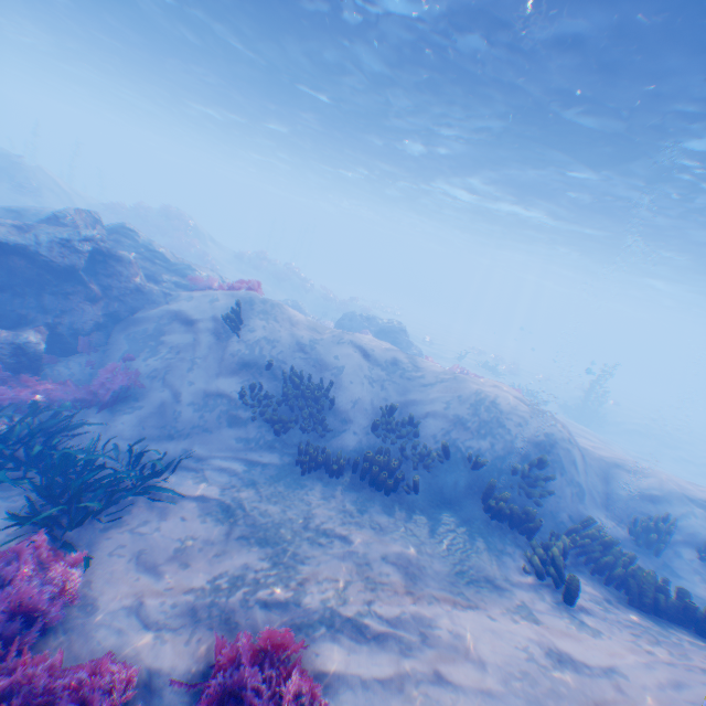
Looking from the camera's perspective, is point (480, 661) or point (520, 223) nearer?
point (480, 661)

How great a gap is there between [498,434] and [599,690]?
18.2 feet

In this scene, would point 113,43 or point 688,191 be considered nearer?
point 688,191

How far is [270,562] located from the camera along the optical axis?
5.96m

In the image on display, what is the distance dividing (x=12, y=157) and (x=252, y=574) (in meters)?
31.5

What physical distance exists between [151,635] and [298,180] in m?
53.7

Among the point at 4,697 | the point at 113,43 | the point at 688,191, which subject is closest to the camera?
the point at 4,697

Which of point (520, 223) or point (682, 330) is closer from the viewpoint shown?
point (520, 223)

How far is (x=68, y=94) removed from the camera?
44.2 m

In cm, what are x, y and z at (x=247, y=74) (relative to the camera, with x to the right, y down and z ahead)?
(-567, -1498, 1898)

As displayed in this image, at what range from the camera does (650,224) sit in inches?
813

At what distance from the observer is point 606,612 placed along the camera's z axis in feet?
20.1

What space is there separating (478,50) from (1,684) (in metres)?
16.5

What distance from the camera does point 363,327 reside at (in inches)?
862

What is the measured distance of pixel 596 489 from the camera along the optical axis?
32.8 ft

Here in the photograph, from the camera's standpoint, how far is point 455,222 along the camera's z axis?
41.0m

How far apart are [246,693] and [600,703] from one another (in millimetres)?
4273

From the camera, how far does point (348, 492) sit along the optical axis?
8242 millimetres

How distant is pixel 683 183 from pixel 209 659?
853 inches

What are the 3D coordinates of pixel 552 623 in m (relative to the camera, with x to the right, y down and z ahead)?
(3.15, 4.29, 5.59)

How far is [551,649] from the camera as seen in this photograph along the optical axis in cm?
507

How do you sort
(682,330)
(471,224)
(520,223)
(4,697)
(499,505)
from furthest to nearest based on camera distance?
(682,330) → (471,224) → (520,223) → (499,505) → (4,697)

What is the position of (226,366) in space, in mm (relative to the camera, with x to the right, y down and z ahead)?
(-3746, 409, 10469)
